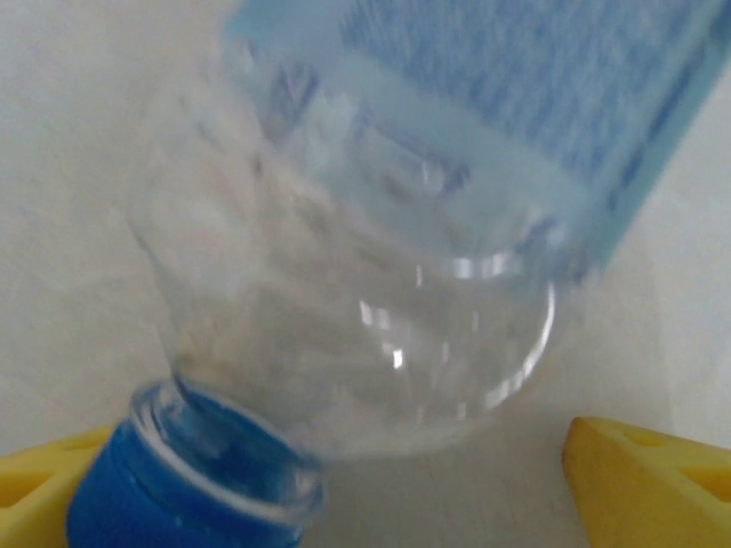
Query: What horizontal-and-vertical displacement aligns the gripper with the bottle at (384, 183)? Roughly is fine.
Result: 0 centimeters right / 5 centimeters up
Query: What forward advance puts the fingertips level with the bottle at (384, 183)? Roughly is fine.
Result: 3 centimeters
